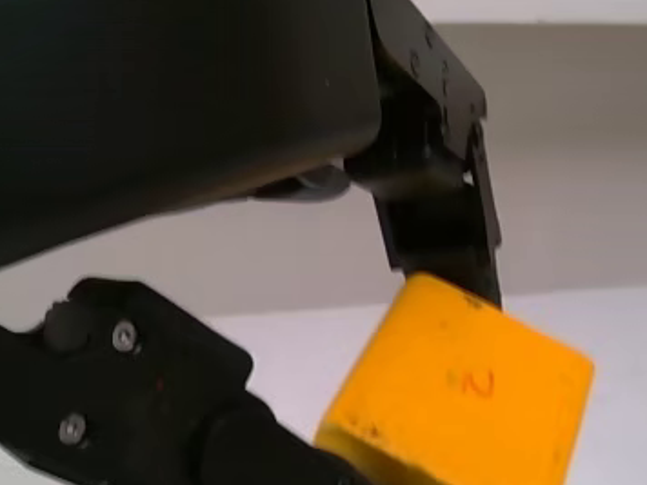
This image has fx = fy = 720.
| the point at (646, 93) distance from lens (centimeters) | 50.7 |
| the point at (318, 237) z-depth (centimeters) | 47.9 |
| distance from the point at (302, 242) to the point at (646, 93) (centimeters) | 26.3 |
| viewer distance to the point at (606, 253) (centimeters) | 50.6 |
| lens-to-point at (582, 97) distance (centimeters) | 50.0 |
